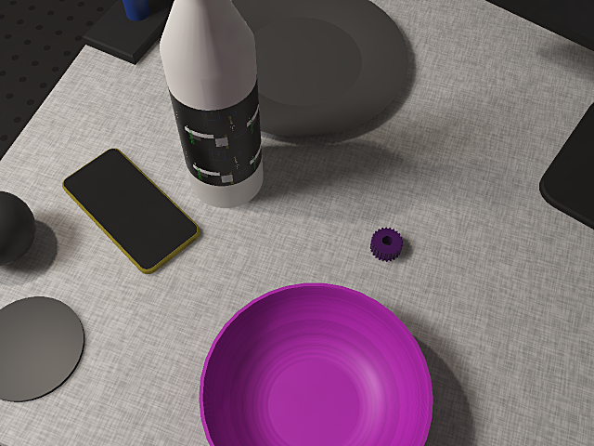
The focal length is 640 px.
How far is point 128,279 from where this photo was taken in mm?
613

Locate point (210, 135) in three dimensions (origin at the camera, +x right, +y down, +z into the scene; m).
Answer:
(-0.075, -0.075, 0.553)

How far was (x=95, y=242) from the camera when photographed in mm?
633

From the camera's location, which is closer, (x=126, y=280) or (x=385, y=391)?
(x=385, y=391)

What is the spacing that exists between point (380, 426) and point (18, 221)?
0.36 metres

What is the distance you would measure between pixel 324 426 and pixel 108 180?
12.89 inches

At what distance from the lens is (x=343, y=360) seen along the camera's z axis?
1.865ft

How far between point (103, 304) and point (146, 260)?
56 millimetres

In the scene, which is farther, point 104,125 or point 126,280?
point 104,125

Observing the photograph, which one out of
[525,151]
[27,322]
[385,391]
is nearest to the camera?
[385,391]

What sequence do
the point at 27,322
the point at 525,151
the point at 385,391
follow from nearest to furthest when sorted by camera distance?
the point at 385,391, the point at 27,322, the point at 525,151

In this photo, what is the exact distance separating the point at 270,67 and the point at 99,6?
1123mm

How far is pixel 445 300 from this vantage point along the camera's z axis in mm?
605

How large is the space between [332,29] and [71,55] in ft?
3.38

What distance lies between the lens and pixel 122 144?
695mm

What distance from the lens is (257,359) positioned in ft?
1.84

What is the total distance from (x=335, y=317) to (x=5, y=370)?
11.51 inches

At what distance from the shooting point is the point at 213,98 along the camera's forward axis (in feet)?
1.69

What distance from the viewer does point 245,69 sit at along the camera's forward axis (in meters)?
0.51

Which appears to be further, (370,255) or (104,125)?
(104,125)

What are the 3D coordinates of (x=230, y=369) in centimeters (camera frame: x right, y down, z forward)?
(-5.6, 12.3, 54.2)

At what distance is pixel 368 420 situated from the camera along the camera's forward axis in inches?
21.34

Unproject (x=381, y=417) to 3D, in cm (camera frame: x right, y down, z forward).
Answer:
(7.1, 16.2, 53.8)
